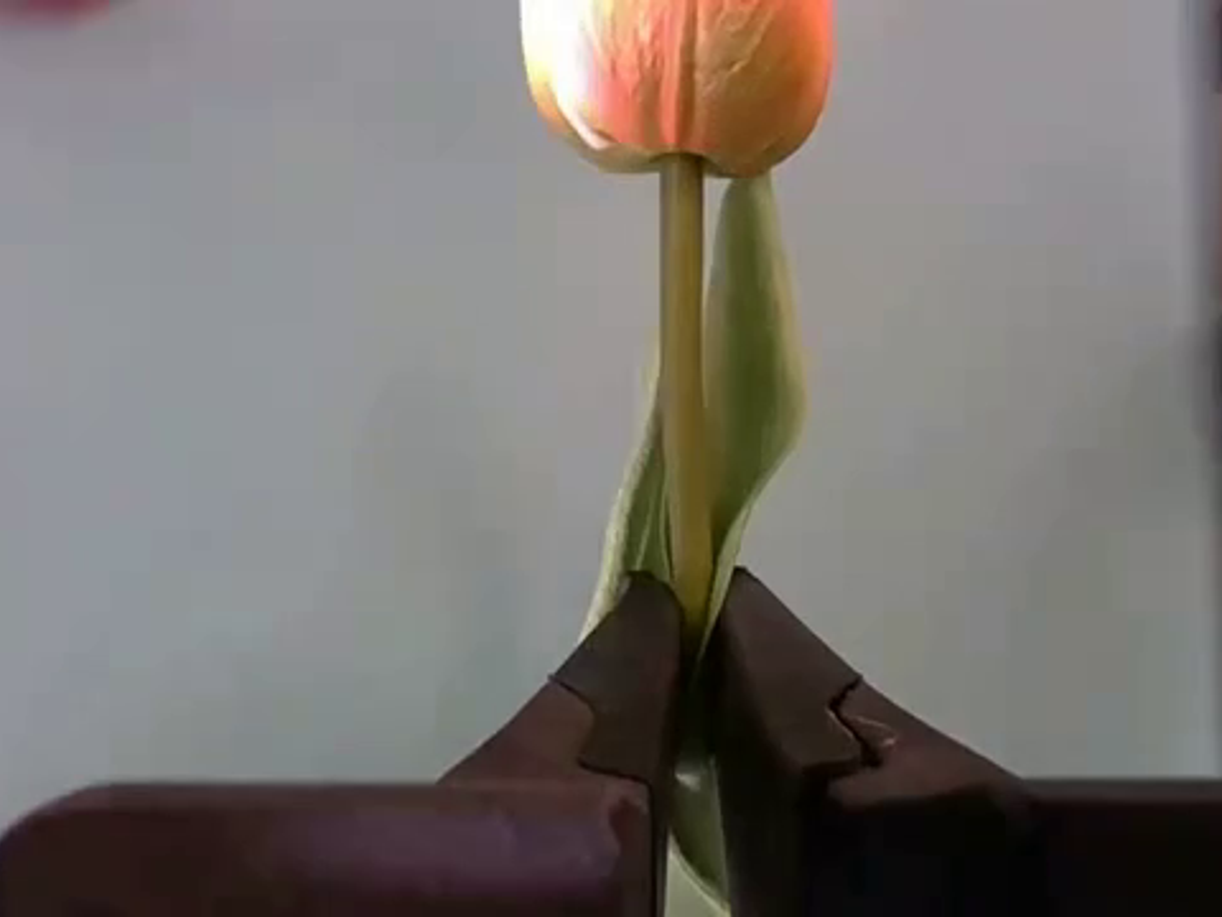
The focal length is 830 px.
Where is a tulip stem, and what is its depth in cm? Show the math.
Position in the image: (686, 447)
Edge pixels: (678, 156), (691, 637)
Apparent size = sqrt((691 - 678)^2 + (637 - 156)^2) = 481 px
Real size: about 5.5 cm
Distance = focal length * real size / apparent size = 830 * 5.5 / 481 = 9.5 cm
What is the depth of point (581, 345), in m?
0.233
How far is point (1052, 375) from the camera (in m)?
0.268
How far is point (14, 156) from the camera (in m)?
0.212
